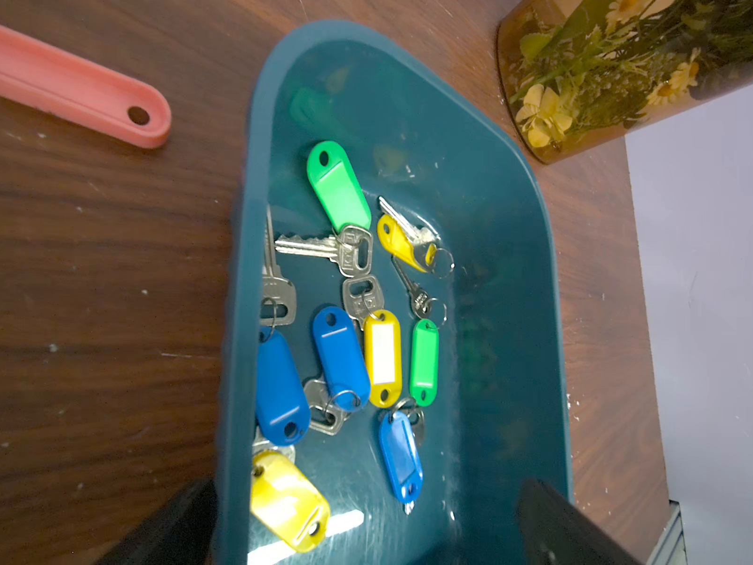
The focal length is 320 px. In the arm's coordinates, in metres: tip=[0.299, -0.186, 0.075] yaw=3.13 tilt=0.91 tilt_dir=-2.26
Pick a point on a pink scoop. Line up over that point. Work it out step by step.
Pink scoop: pixel (40, 73)
Going straight down, the gripper lands at: (287, 453)
Gap right in the image ~ -0.089 m
Gap up in the image ~ 0.118 m
Image right, in the arm's axes = (cos(yaw), sin(yaw)) = (cos(3.13), sin(3.13)) = (-1.000, 0.012)
Image up, in the arm's axes = (-sin(yaw), cos(yaw)) = (-0.012, -1.000)
Move = gap right * image right + gap up * image up = -0.089 * (-1.000, 0.012) + 0.118 * (-0.012, -1.000) = (0.088, -0.119) m
Goal = tip + move = (0.299, -0.186) + (0.088, -0.119) = (0.387, -0.305) m
Distance to move = sqrt(0.088**2 + (-0.119)**2) = 0.148 m
Already lined up (within 0.02 m)? 0.148 >= 0.02, so no
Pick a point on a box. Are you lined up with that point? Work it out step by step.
Box: pixel (485, 220)
Going straight down, the gripper lands at: (287, 453)
Gap right in the image ~ 0.104 m
Gap up in the image ~ 0.112 m
Image right, in the arm's axes = (cos(yaw), sin(yaw)) = (cos(3.13), sin(3.13)) = (-1.000, 0.012)
Image up, in the arm's axes = (-sin(yaw), cos(yaw)) = (-0.012, -1.000)
Move = gap right * image right + gap up * image up = 0.104 * (-1.000, 0.012) + 0.112 * (-0.012, -1.000) = (-0.105, -0.111) m
Goal = tip + move = (0.299, -0.186) + (-0.105, -0.111) = (0.194, -0.297) m
Distance to move = sqrt((-0.105)**2 + (-0.111)**2) = 0.153 m
Lined up (within 0.02 m)? 0.153 >= 0.02, so no
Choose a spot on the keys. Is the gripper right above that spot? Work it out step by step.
Keys: pixel (348, 352)
Going straight down, the gripper lands at: (287, 453)
Gap right in the image ~ 0.030 m
Gap up in the image ~ 0.039 m
Image right, in the arm's axes = (cos(yaw), sin(yaw)) = (cos(3.13), sin(3.13)) = (-1.000, 0.012)
Image up, in the arm's axes = (-sin(yaw), cos(yaw)) = (-0.012, -1.000)
Move = gap right * image right + gap up * image up = 0.030 * (-1.000, 0.012) + 0.039 * (-0.012, -1.000) = (-0.030, -0.039) m
Goal = tip + move = (0.299, -0.186) + (-0.030, -0.039) = (0.269, -0.225) m
Distance to move = sqrt((-0.030)**2 + (-0.039)**2) = 0.049 m
Lined up (within 0.02 m)? 0.049 >= 0.02, so no
